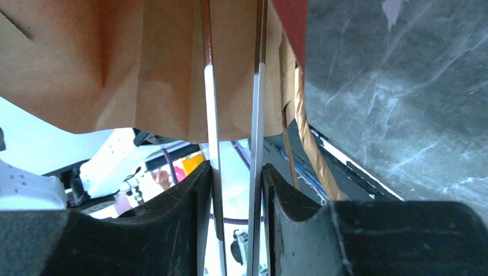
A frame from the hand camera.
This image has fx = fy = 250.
The sideways correction needed to align the end effector with the paper bag at [102, 57] is 0.095 m left.
Relative to the camera, the paper bag at [102, 57] sits at a depth of 0.170 m.
